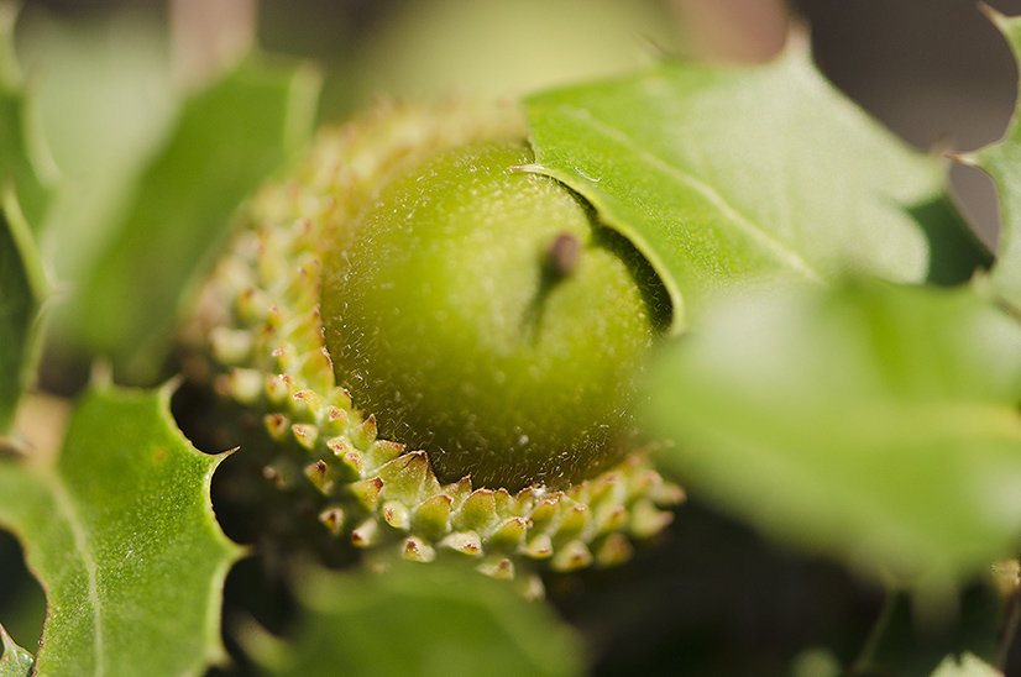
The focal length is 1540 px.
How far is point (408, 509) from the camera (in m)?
0.06
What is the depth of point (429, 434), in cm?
6.1
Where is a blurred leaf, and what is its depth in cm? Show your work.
Pixel: (749, 179)
Edges: (530, 124), (975, 239)
Apparent span = sqrt((975 - 530)**2 + (239 - 124)**2) = 460 px
Actual span ~ 1.9 cm
Distance from the camera = focal length * actual span / apparent span = 1540 * 1.9 / 460 = 6.4 cm
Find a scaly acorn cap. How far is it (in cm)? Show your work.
Pixel: (335, 425)
Edges: (261, 192), (535, 592)
Apparent span = sqrt((535 - 261)**2 + (592 - 192)**2) = 485 px
Actual span ~ 2.1 cm
Distance from the camera = focal length * actual span / apparent span = 1540 * 2.1 / 485 = 6.7 cm
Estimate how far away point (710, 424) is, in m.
0.04
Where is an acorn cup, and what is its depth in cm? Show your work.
Pixel: (443, 349)
Edges: (298, 167), (613, 563)
Apparent span = sqrt((613 - 298)**2 + (563 - 167)**2) = 506 px
Actual span ~ 2.1 cm
Distance from the camera = focal length * actual span / apparent span = 1540 * 2.1 / 506 = 6.4 cm
